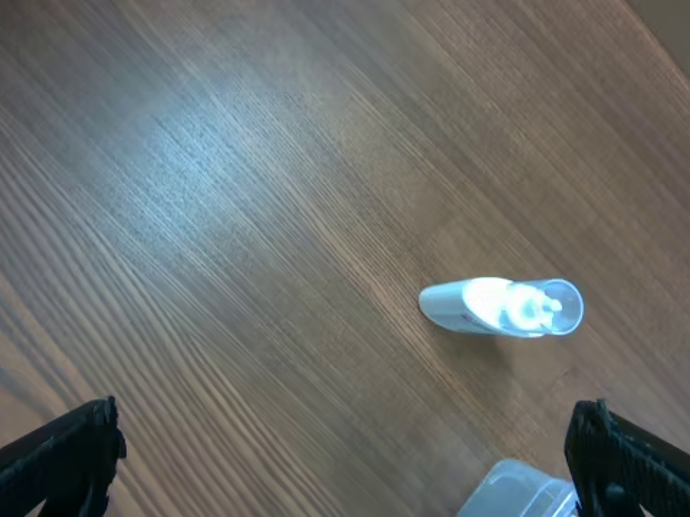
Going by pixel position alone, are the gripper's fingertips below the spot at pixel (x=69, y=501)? no
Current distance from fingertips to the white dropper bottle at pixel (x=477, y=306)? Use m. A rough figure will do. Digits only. 0.21
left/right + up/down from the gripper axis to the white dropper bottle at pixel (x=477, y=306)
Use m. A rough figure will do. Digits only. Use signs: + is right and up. [0.08, -0.08]
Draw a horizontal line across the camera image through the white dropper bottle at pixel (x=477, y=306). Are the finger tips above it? no
